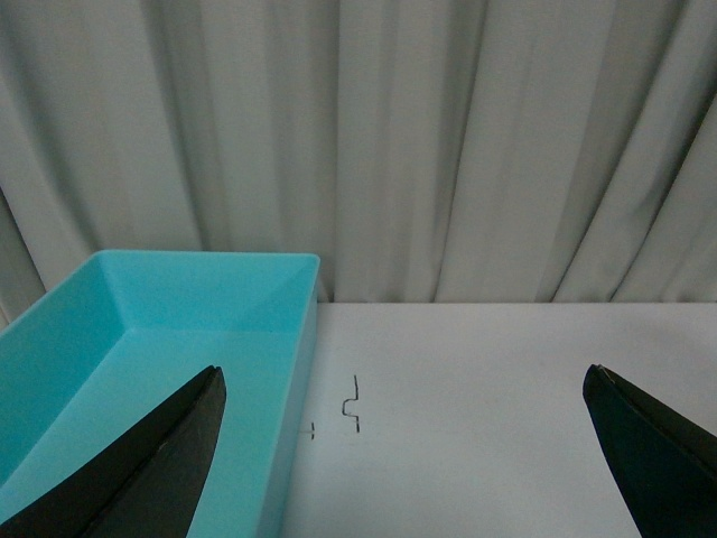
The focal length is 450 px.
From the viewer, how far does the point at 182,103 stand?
0.437 metres

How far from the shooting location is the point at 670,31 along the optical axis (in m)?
0.408

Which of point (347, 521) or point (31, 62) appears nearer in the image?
point (347, 521)

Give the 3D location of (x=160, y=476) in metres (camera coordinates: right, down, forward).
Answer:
(-0.033, 0.033, 0.074)

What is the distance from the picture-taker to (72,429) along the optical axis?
399mm

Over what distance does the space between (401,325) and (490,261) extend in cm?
13.0

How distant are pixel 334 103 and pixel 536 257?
0.290 metres

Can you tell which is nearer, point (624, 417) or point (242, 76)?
point (624, 417)

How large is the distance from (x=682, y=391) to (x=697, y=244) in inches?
7.22

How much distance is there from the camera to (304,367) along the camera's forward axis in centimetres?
40.7

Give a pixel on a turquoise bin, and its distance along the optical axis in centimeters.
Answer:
[213, 336], 50.5 centimeters

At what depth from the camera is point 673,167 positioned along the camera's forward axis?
477 mm

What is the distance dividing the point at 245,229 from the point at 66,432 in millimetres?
258

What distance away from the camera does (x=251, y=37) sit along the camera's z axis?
390 millimetres

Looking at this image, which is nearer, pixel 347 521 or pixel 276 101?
pixel 347 521

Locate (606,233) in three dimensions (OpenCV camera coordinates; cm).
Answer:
(28.5, -4.8, 51.0)

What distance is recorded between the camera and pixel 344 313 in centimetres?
54.8

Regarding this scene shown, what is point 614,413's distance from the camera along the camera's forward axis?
90 mm
